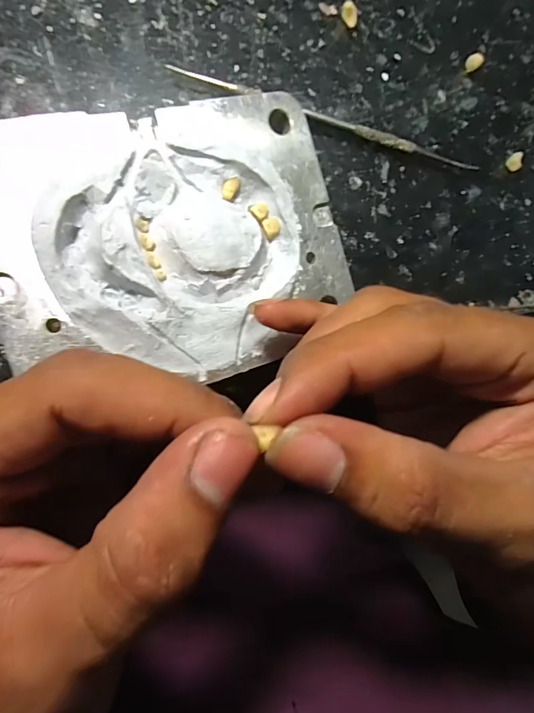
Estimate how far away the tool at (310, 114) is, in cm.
21.1
